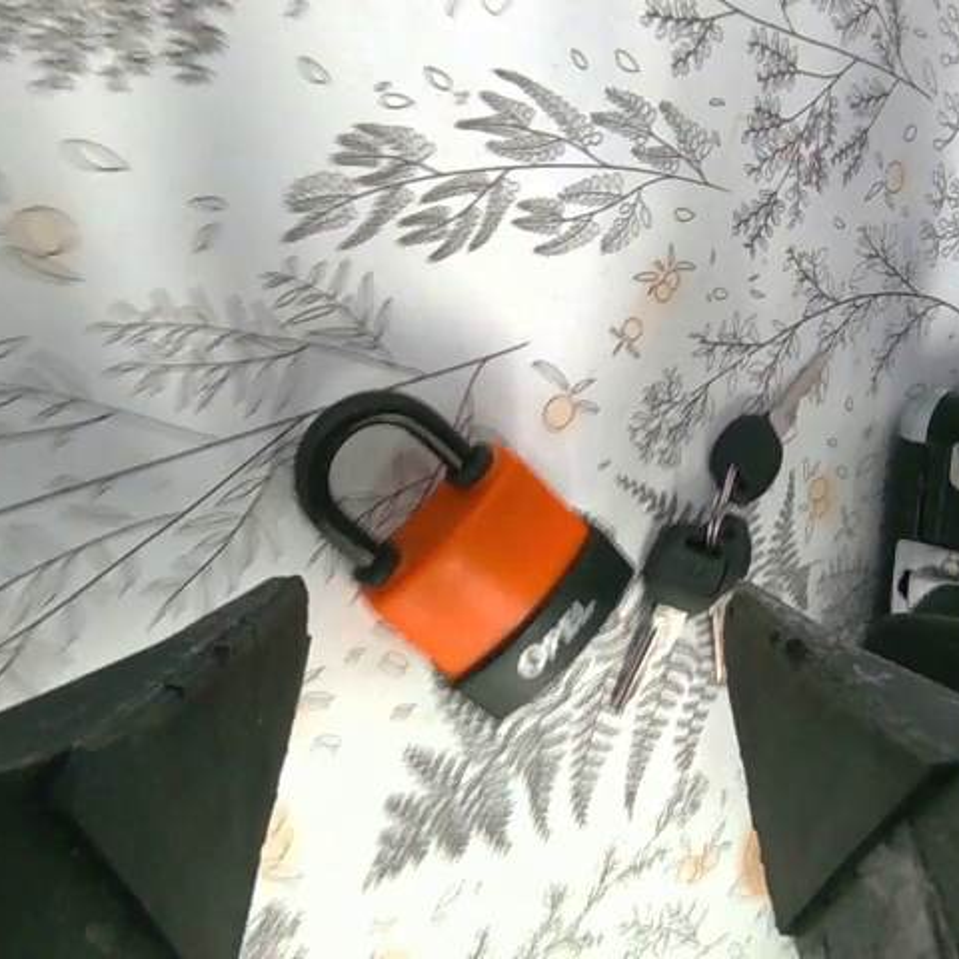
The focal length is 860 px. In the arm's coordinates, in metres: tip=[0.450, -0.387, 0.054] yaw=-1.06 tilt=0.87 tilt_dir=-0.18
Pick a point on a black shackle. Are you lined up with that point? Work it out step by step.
Black shackle: at (378, 408)
Where the gripper would land if it went straight down: (449, 567)
Offset right in the image ≈ -0.008 m
Offset up in the image ≈ 0.029 m
Image right, in the arm's axes = (cos(yaw), sin(yaw)) = (cos(-1.06), sin(-1.06)) = (0.489, -0.872)
Image up, in the arm's axes = (-sin(yaw), cos(yaw)) = (0.872, 0.489)
Move = offset right * image right + offset up * image up = -0.008 * (0.489, -0.872) + 0.029 * (0.872, 0.489) = (0.021, 0.021) m
New position = tip + move = (0.450, -0.387) + (0.021, 0.021) = (0.471, -0.366) m
Distance to move = sqrt(0.021^2 + 0.021^2) = 0.030 m
Lined up (within 0.02 m)? 0.030 >= 0.02, so no
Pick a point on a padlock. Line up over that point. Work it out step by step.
Padlock: at (496, 578)
Where the gripper would land if it went straight down: (449, 567)
Offset right in the image ≈ 0.009 m
Offset up in the image ≈ -0.003 m
Image right, in the arm's axes = (cos(yaw), sin(yaw)) = (cos(-1.06), sin(-1.06)) = (0.489, -0.872)
Image up, in the arm's axes = (-sin(yaw), cos(yaw)) = (0.872, 0.489)
Move = offset right * image right + offset up * image up = 0.009 * (0.489, -0.872) + (-0.003) * (0.872, 0.489) = (0.002, -0.009) m
New position = tip + move = (0.450, -0.387) + (0.002, -0.009) = (0.452, -0.396) m
Distance to move = sqrt(0.002^2 + (-0.009)^2) = 0.009 m
Lined up before the move (within 0.02 m)? 0.009 < 0.02, so yes
